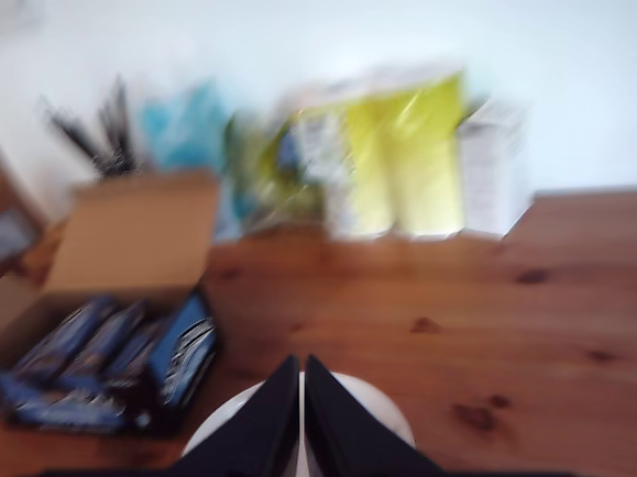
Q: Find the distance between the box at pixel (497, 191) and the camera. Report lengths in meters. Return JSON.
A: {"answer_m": 0.610}
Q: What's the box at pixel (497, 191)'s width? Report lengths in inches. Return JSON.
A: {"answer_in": 3.3}
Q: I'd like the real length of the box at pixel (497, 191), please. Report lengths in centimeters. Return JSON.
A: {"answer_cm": 17.0}
